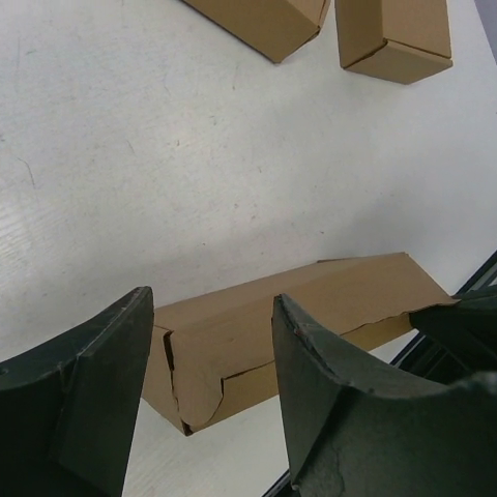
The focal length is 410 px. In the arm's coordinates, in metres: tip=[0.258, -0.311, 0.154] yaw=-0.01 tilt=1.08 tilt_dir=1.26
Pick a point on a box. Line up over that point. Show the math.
Box: pixel (393, 40)
Spot straight below the gripper: (116, 299)
Gap right in the picture ~ 0.205 m
Gap up in the picture ~ 0.218 m
Picture right, in the arm's axes = (cos(yaw), sin(yaw)) = (cos(-0.01), sin(-0.01)) = (1.000, -0.010)
Picture up, in the arm's axes = (-sin(yaw), cos(yaw)) = (0.010, 1.000)
Move = gap right * picture right + gap up * picture up = 0.205 * (1.000, -0.010) + 0.218 * (0.010, 1.000) = (0.207, 0.216) m
Target = tip + move = (0.258, -0.311) + (0.207, 0.216) = (0.465, -0.095) m
Length of the move = sqrt(0.207**2 + 0.216**2) = 0.299 m
Lined up before moving (within 0.02 m)? 0.299 >= 0.02, so no
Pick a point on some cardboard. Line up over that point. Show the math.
Cardboard: pixel (275, 26)
Spot straight below the gripper: (116, 299)
Gap right in the picture ~ 0.099 m
Gap up in the picture ~ 0.205 m
Picture right, in the arm's axes = (cos(yaw), sin(yaw)) = (cos(-0.01), sin(-0.01)) = (1.000, -0.010)
Picture up, in the arm's axes = (-sin(yaw), cos(yaw)) = (0.010, 1.000)
Move = gap right * picture right + gap up * picture up = 0.099 * (1.000, -0.010) + 0.205 * (0.010, 1.000) = (0.101, 0.204) m
Target = tip + move = (0.258, -0.311) + (0.101, 0.204) = (0.359, -0.107) m
Length of the move = sqrt(0.101**2 + 0.204**2) = 0.228 m
Lined up before moving (within 0.02 m)? 0.228 >= 0.02, so no
